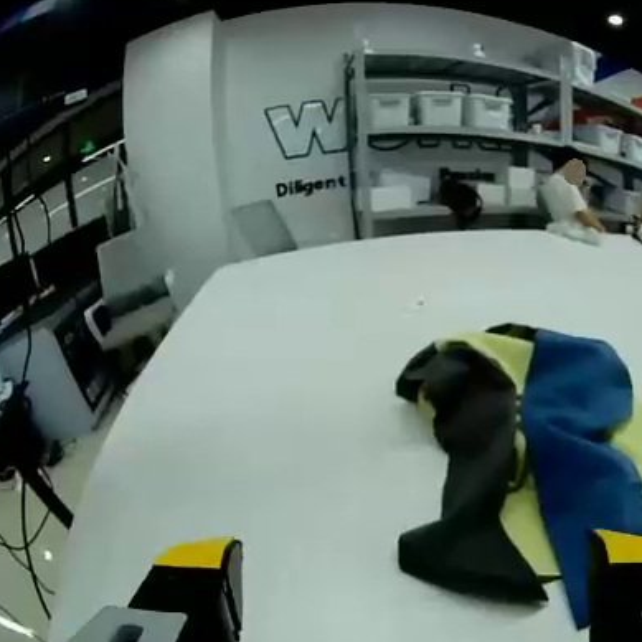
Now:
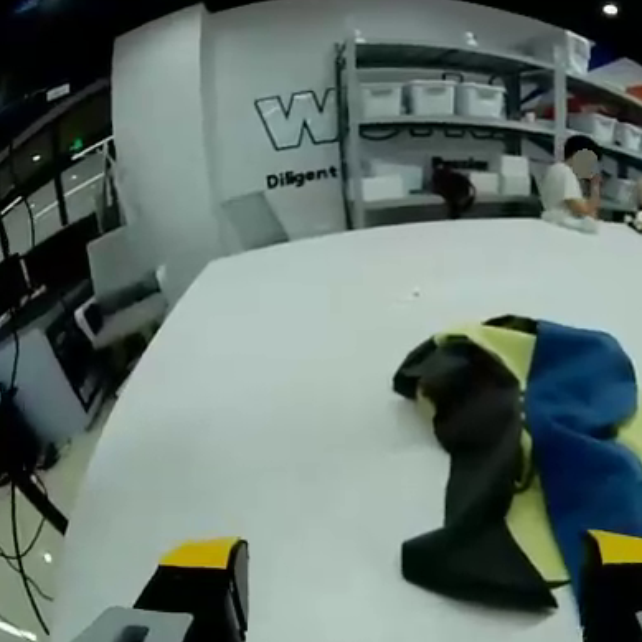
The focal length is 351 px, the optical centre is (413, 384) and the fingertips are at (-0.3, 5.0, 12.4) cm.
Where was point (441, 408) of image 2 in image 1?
[441, 410]
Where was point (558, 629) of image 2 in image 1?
[550, 623]
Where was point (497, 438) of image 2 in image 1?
[493, 440]
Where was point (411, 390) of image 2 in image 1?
[413, 393]
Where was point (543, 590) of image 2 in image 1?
[535, 584]
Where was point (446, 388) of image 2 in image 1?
[445, 392]
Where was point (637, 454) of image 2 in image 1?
[631, 457]
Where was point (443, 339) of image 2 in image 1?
[443, 345]
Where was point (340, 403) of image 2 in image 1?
[344, 405]
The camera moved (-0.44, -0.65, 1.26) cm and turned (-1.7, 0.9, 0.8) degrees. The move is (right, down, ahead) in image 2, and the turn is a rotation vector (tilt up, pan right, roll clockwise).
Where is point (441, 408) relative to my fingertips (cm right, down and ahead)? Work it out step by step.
In image 1: (441, 410)
Lens distortion: small
Without the rotation = (441, 410) rotated by (1.7, -0.9, -0.8) degrees = (436, 399)
Parallax in y = 399 − 408 = -9 px, too small to triangulate
Depth by eye ≈ 29.5 cm
Right of the camera = (x − centre x) × depth / focal length = (441 − 413) × 29.5 / 351 = 2.4 cm
Down from the camera = (y − centre y) × depth / focal length = (408 − 384) × 29.5 / 351 = 2.0 cm
Offset = (right, down, depth) − fingertips = (2.4, 2.0, 29.5) − (-0.3, 5.0, 12.4) = (2.7, -3.0, 17.1) cm
Between the fingers? no
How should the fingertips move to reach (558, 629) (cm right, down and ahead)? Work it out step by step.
In image 1: (550, 623)
Lens distortion: too large to triangulate
Depth by eye ≈ 16.3 cm
Right of the camera ≈ 8.9 cm
Down from the camera ≈ 15.1 cm
Offset = (right, down, depth) − fingertips = (8.9, 15.1, 16.3) − (-0.3, 5.0, 12.4) = (9.2, 10.1, 3.9) cm
Between the fingers? no
